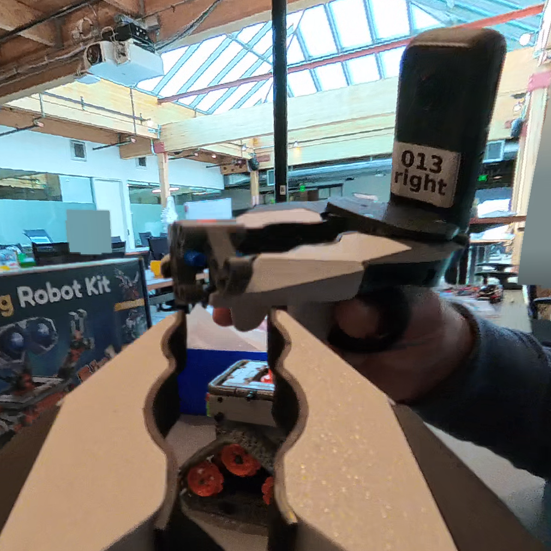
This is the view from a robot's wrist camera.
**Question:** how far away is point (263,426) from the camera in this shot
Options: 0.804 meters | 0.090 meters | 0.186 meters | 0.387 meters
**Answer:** 0.387 meters

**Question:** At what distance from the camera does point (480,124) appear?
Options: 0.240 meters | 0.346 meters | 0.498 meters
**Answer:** 0.240 meters

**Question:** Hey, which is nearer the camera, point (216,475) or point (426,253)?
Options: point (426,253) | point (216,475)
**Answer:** point (426,253)

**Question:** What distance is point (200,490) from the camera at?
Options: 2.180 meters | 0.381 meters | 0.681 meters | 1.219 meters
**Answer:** 0.381 meters

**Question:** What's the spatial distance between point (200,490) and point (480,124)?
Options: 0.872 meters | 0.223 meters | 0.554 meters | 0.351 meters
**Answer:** 0.351 meters

